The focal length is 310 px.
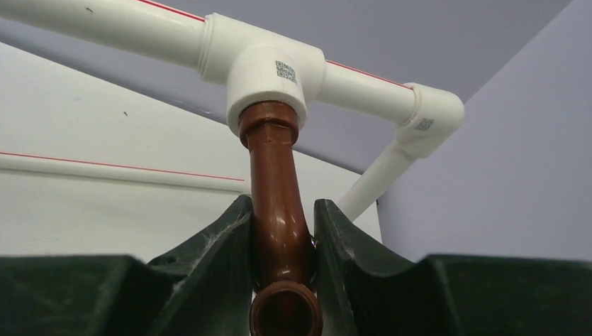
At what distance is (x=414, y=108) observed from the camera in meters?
0.198

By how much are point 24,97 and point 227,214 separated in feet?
1.978

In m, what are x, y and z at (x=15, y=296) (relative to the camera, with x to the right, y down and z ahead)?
(-0.028, 0.013, 0.030)

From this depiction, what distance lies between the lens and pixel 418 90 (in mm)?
199

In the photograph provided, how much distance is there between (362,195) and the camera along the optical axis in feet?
0.935

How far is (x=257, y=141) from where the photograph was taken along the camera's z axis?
12.7 cm

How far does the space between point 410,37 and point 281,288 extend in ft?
1.793

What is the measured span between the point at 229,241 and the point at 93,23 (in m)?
0.108

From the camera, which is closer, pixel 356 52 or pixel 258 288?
pixel 258 288

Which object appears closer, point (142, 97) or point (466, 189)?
point (466, 189)

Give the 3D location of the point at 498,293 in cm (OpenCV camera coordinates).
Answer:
(2.1, 1.3, 3.1)

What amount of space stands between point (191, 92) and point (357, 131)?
0.365 meters

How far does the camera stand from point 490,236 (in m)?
0.478

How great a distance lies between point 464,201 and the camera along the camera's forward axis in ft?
1.789

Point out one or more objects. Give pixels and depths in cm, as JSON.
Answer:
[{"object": "red-brown faucet", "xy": [277, 182], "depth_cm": 11.6}]

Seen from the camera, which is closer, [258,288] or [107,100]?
[258,288]

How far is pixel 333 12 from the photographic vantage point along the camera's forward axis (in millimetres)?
503

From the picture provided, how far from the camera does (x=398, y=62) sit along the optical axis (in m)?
0.559
